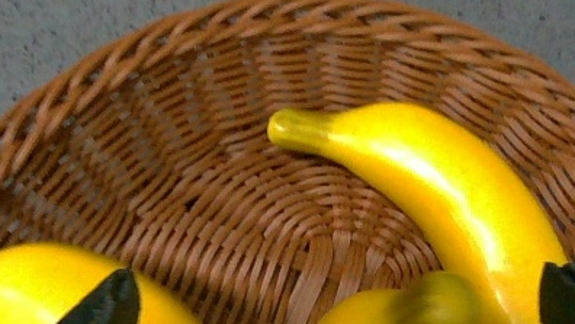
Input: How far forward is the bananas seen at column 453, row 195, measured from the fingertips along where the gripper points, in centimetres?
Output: 9
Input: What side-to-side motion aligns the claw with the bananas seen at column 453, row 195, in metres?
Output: 0.06 right
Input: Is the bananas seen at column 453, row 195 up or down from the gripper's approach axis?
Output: down
